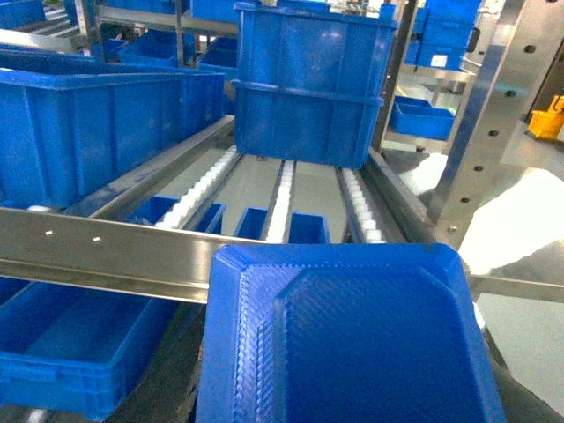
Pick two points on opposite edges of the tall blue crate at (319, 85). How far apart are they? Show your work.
Physical size ≈ 32.5 cm
Endpoints: (236, 73), (380, 95)
Size in pixels = √((380 − 236)² + (95 − 73)²) = 146 px
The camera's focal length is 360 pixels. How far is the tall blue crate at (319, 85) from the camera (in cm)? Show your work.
Distance from the camera = focal length × physical size ÷ size in pixels = 360 × 32.5 ÷ 146 = 80.1 cm
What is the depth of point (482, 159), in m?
0.468
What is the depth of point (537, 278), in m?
0.629
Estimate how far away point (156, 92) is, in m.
0.690
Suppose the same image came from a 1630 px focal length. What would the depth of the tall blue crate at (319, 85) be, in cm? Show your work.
Distance from the camera = focal length × physical size ÷ size in pixels = 1630 × 32.5 ÷ 146 = 362.8 cm
